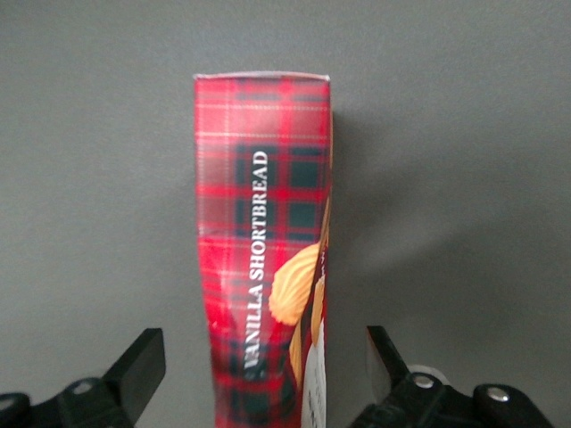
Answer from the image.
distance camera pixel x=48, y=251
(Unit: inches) 8.9 inches
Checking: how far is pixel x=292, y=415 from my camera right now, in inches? 4.6 inches
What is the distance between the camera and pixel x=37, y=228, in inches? 8.8 inches
